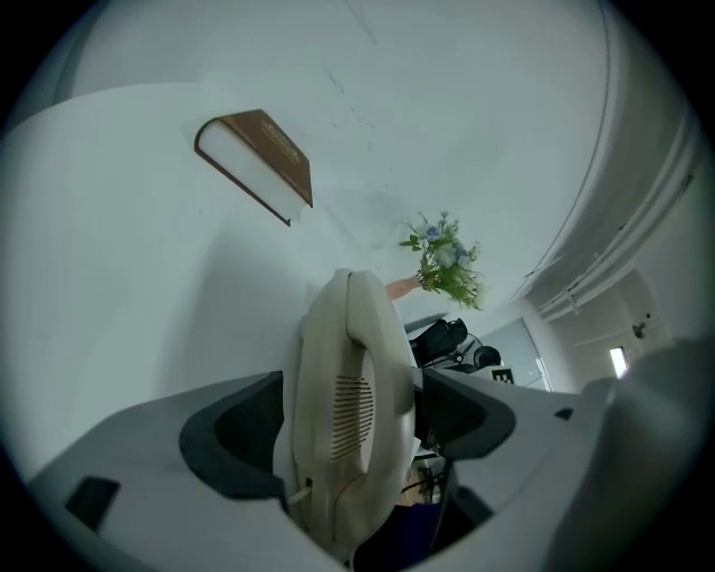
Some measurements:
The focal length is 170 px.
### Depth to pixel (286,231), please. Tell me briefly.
0.217 m or so.

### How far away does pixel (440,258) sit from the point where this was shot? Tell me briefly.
0.411 m from the camera.

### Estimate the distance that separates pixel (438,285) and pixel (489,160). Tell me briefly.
Straight line: 0.437 m.

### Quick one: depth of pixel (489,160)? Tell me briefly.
It's roughly 0.366 m from the lens.

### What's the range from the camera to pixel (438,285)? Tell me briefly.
About 0.486 m.

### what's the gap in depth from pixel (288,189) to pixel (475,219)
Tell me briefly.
Around 0.389 m deeper.

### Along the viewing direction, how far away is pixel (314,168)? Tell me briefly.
That's 0.343 m.

